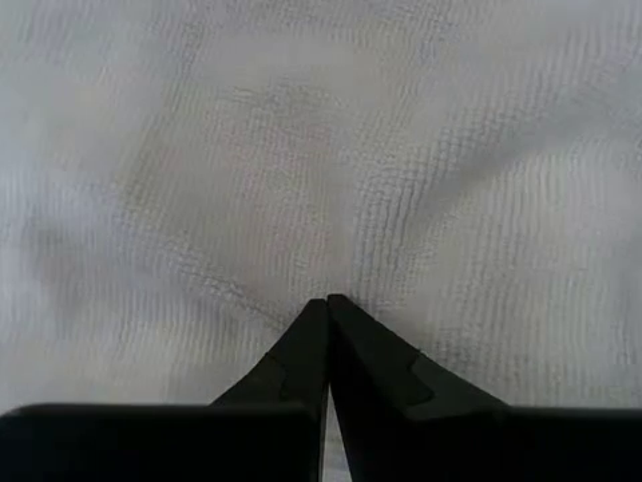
The depth of the surface at (x=503, y=173) is 106 mm.
The z-distance from the camera to the surface at (x=411, y=221) is 105 mm.
Relative to the camera, the surface at (x=46, y=232) sits at a depth of 108 mm.
The Euclidean distance from the surface at (x=281, y=295) to the surface at (x=220, y=91) measures 55 mm.
The distance separating the surface at (x=611, y=284) and the surface at (x=46, y=232) is roughly 139 mm.
The surface at (x=503, y=173) and the surface at (x=142, y=216) sit about 89 mm from each other.
